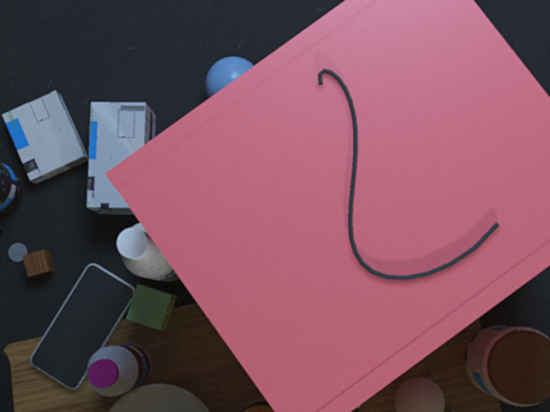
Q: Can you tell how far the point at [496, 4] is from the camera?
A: 1.205 m
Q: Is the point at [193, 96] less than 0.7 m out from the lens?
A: no
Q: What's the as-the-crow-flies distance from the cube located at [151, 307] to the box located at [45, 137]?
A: 0.244 m
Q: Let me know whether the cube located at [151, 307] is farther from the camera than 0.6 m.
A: yes
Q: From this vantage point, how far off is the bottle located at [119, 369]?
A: 1.042 m
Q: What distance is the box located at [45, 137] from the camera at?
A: 1.181 m
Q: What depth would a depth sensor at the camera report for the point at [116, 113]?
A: 1.132 m
